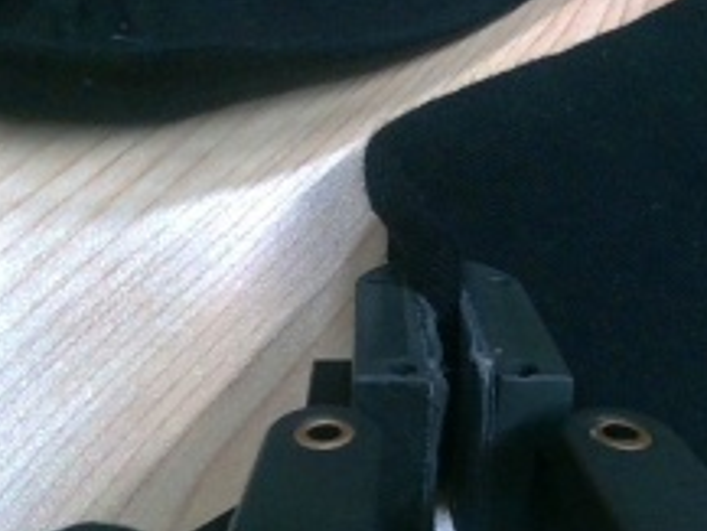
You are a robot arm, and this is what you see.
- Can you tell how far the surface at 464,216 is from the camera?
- 108 mm.
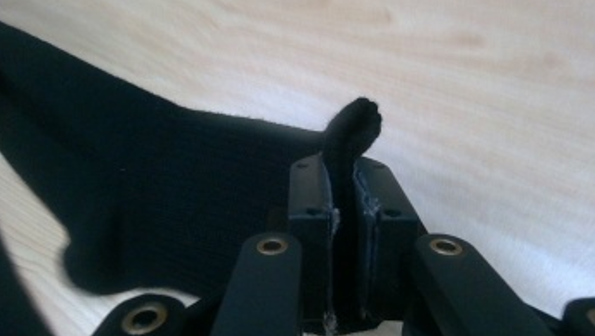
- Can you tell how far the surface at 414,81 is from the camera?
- 185 mm.
